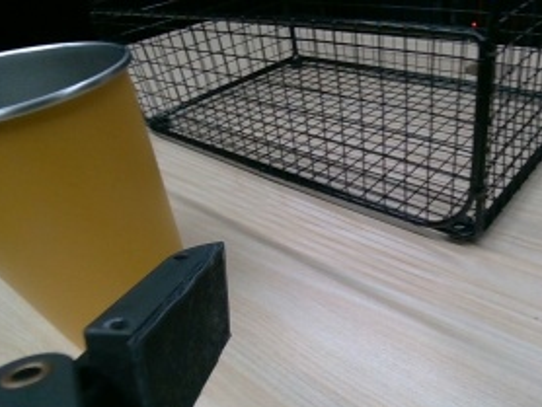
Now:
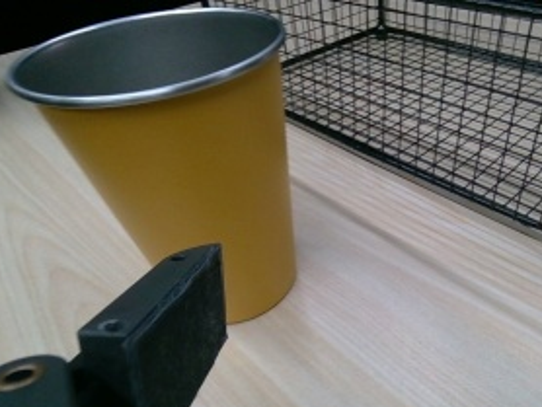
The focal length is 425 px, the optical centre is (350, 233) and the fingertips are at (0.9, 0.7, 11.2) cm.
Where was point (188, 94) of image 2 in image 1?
[26, 115]
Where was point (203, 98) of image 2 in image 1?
[47, 119]
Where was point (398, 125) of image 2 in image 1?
[304, 145]
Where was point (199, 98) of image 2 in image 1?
[42, 119]
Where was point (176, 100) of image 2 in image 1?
[15, 122]
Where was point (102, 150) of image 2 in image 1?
out of view
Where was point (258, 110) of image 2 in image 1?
[113, 129]
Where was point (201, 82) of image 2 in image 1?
[40, 102]
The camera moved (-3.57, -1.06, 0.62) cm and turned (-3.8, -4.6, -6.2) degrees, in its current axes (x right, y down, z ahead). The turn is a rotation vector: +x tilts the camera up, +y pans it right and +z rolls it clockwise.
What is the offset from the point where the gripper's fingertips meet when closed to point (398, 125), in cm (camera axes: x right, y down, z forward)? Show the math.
Same point in image 1: (304, 145)
Lens distortion: small
Without the rotation = (304, 145) rotated by (3.8, 4.6, 6.2) degrees = (349, 113)
Parallax in x = 349 − 398 = -49 px
Pixels from centre = 349 − 350 = -1 px
Depth = (focal length × move right − pixels from centre × move ahead) / parallax = (425 × (-3.57) − (-1) × 0.62) / (-49) = (-1517.25 − (-0.62)) / (-49) = -1516.63 / (-49) = 31.0 cm
Right of the camera = (x − centre x) × depth / focal length = (398 − 350) × 31.0 / 425 = 3.5 cm
Down from the camera = (y − centre y) × depth / focal length = (125 − 233) × 31.0 / 425 = -7.9 cm
Offset = (right, down, depth) − fingertips = (3.5, -7.9, 31.0) − (0.9, 0.7, 11.2) = (2.6, -8.6, 19.8) cm
Between the fingers? no
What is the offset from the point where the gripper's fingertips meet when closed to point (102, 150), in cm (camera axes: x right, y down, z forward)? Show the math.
Same point in image 1: out of view, so can't triangulate
Estimated depth ≈ 12.2 cm
Right of the camera = (x − centre x) × depth / focal length = (102 − 350) × 12.2 / 425 = -7.1 cm
Down from the camera = (y − centre y) × depth / focal length = (150 − 233) × 12.2 / 425 = -2.4 cm
Offset = (right, down, depth) − fingertips = (-7.1, -2.4, 12.2) − (0.9, 0.7, 11.2) = (-8.0, -3.1, 1.0) cm
Between the fingers? no
